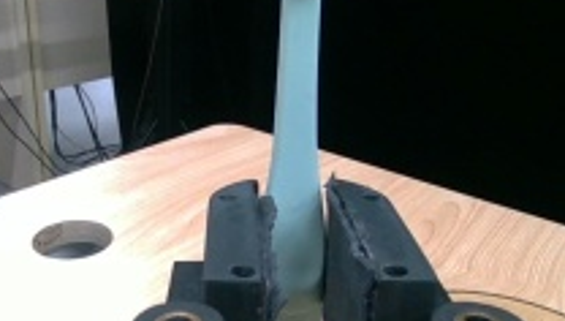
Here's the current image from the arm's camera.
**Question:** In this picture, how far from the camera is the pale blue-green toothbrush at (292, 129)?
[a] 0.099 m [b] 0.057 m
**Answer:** a

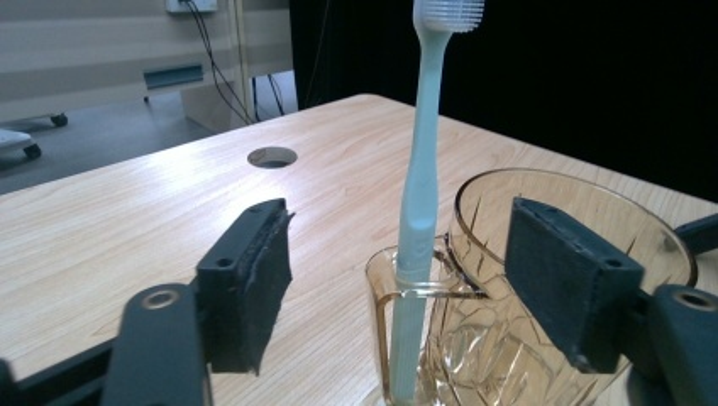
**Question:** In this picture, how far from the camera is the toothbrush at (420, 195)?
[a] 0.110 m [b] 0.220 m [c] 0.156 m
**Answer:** a

